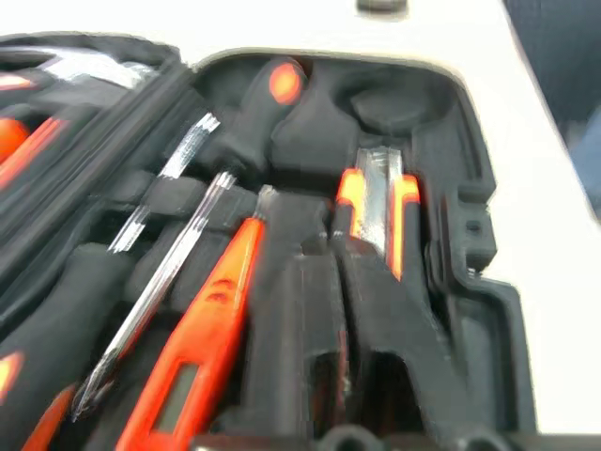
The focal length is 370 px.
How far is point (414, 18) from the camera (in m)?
0.317
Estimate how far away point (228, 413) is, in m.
0.094
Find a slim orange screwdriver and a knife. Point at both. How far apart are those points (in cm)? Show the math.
Slim orange screwdriver: pixel (211, 320), depth ≈ 10.0 cm
Knife: pixel (377, 201), depth ≈ 12.9 cm
Offset across the image ≈ 6.1 cm
Depth offset = 12.9 − 10.0 = 2.9 cm
Straight-line distance = √(offset across the image² + depth offset²) = √(6.1² + 2.9²) = 6.8 cm
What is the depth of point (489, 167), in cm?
13.3
